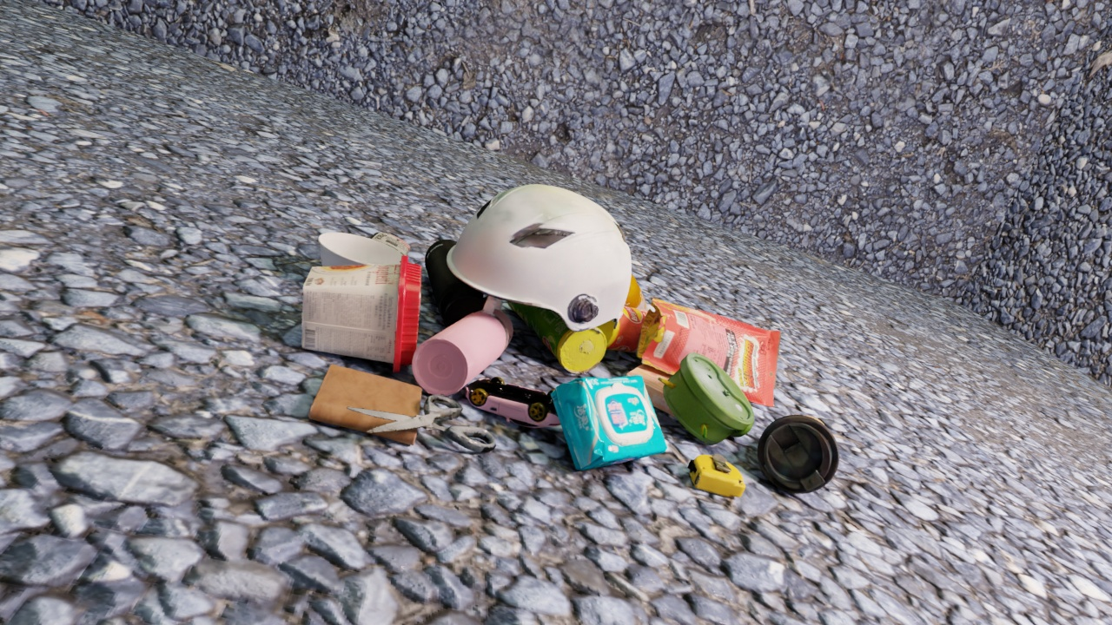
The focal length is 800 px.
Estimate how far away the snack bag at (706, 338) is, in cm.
113.5
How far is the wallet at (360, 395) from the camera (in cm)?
78.9
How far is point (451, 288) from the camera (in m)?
1.11
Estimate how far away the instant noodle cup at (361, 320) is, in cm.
89.4
